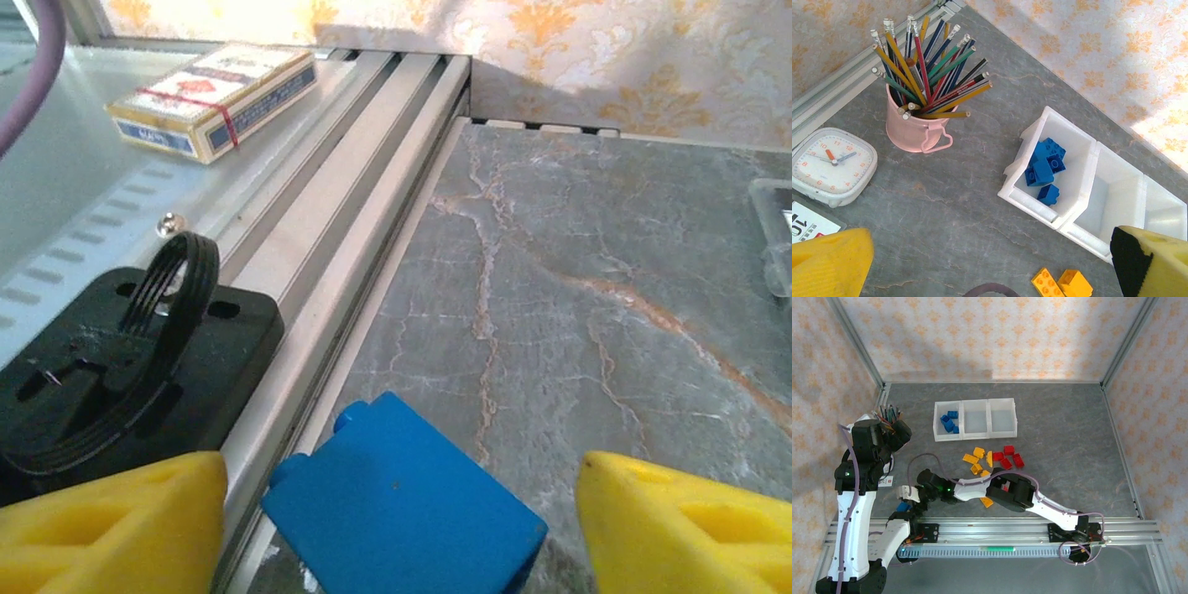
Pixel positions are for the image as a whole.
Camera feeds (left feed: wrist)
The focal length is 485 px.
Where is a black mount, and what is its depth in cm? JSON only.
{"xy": [126, 360], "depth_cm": 12.6}
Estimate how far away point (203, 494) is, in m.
0.083
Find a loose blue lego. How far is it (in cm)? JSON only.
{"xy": [402, 500], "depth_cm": 8.2}
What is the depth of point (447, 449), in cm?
8.8
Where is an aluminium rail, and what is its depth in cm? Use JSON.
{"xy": [336, 260], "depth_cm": 17.4}
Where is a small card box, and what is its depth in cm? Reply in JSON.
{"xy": [210, 93], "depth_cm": 22.3}
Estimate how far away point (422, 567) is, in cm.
7.5
